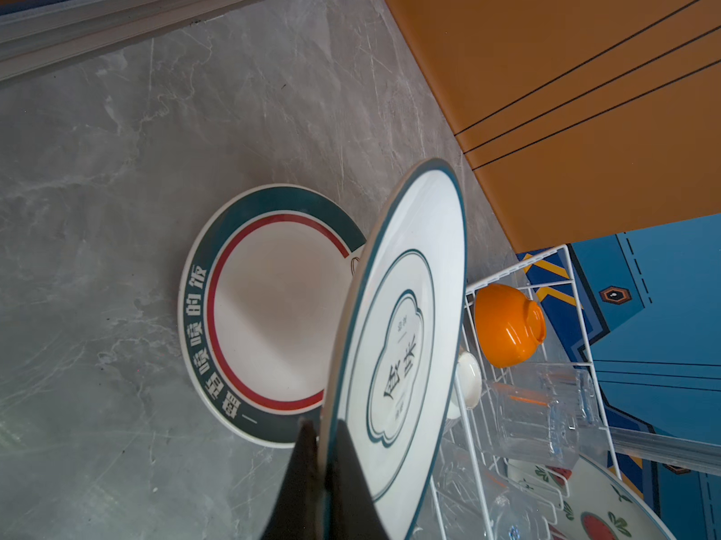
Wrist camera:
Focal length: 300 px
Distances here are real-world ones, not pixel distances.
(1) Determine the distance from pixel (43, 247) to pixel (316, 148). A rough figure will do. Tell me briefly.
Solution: Around 25 centimetres, point to point.
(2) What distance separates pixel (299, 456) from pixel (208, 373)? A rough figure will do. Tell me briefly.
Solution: Best guess: 15 centimetres.
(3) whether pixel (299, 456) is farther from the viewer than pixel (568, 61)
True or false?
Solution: False
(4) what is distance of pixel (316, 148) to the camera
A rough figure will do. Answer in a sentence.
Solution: The depth is 33 centimetres.
